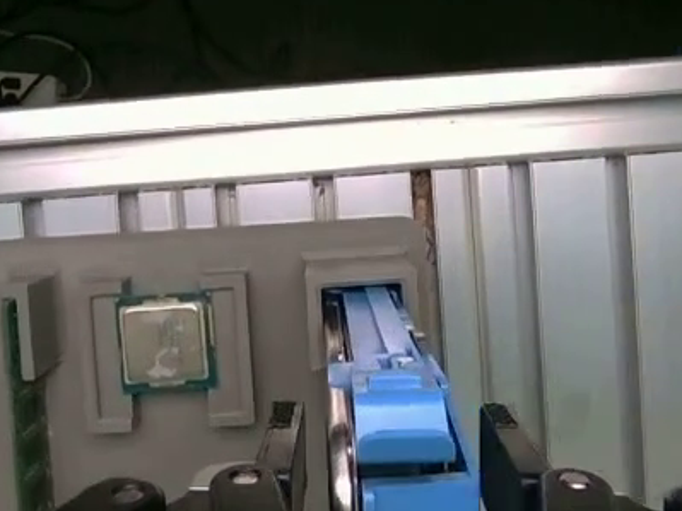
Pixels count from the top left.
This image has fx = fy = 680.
the square silver processor chip camera range - 10.1 inches
the square silver processor chip real width - 1.4 inches
proximity winner the disk vs the grey slotted holder tray - The disk
